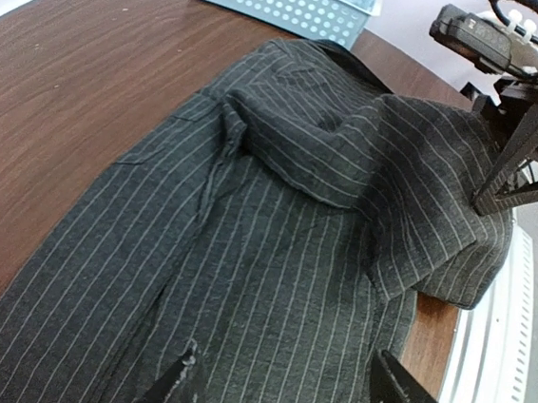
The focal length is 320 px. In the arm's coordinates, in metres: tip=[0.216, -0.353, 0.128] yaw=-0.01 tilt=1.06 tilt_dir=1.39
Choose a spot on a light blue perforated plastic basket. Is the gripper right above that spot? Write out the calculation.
Light blue perforated plastic basket: pixel (316, 1)
Where the gripper would land: (235, 380)
Offset right in the image ≈ 0.049 m
Offset up in the image ≈ 0.433 m
Image right, in the arm's axes = (cos(yaw), sin(yaw)) = (cos(-0.01), sin(-0.01)) = (1.000, -0.010)
Image up, in the arm's axes = (-sin(yaw), cos(yaw)) = (0.010, 1.000)
Move = offset right · image right + offset up · image up = 0.049 · (1.000, -0.010) + 0.433 · (0.010, 1.000) = (0.053, 0.433) m
Goal = tip + move = (0.216, -0.353) + (0.053, 0.433) = (0.269, 0.080) m
Length of the move = √(0.053² + 0.433²) = 0.436 m
Lined up (within 0.02 m)? 0.436 ≥ 0.02, so no
